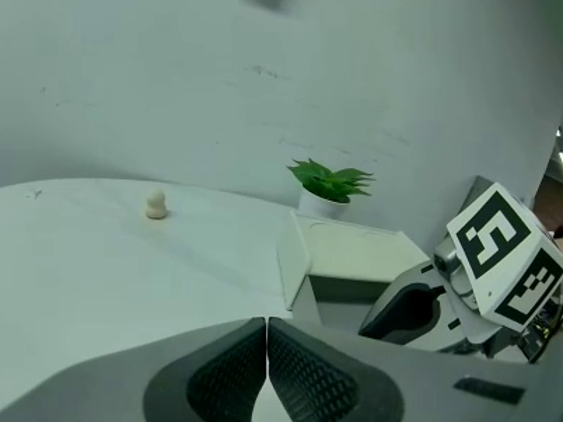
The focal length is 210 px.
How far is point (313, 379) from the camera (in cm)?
6.8
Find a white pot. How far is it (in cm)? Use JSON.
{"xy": [314, 206], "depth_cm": 40.6}
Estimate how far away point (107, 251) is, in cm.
27.3
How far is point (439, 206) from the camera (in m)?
0.698
